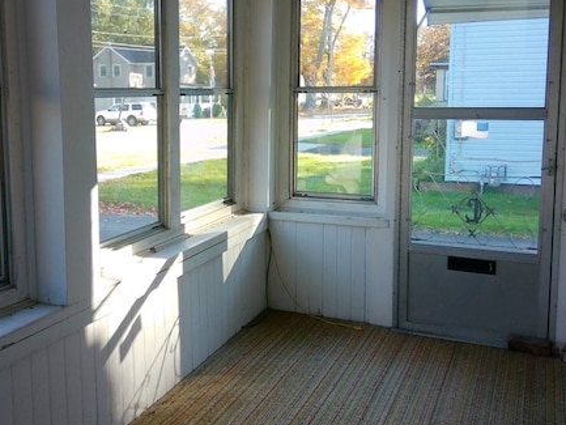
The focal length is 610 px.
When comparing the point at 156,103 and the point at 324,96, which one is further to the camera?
the point at 324,96

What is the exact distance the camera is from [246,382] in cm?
325

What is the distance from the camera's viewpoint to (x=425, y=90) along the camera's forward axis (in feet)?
12.2

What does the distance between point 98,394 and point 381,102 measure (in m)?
2.40

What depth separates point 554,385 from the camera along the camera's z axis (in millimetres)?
3265

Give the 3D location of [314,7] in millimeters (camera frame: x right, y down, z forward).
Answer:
(205, -1346, 3969)

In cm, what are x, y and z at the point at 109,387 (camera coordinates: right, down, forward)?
(-75, 75, 265)

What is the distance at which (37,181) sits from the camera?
2294mm

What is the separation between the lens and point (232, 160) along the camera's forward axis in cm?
400

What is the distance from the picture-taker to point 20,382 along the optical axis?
2142 millimetres

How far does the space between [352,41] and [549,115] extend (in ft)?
4.15

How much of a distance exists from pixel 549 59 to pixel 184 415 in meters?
2.70

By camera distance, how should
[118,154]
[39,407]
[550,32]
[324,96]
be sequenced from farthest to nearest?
[324,96] → [550,32] → [118,154] → [39,407]

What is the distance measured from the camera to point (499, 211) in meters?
3.69

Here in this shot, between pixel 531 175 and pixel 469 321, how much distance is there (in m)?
0.95

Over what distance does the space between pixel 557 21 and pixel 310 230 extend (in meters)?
1.90

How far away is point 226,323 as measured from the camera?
3.72 meters

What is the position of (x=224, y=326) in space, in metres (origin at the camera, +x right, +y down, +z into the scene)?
(-0.35, 0.68, 3.69)

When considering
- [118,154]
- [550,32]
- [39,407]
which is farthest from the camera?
[550,32]

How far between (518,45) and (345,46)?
40.8 inches

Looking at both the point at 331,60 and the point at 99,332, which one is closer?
the point at 99,332

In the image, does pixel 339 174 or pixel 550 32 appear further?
pixel 339 174

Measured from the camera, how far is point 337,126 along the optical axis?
4044 mm
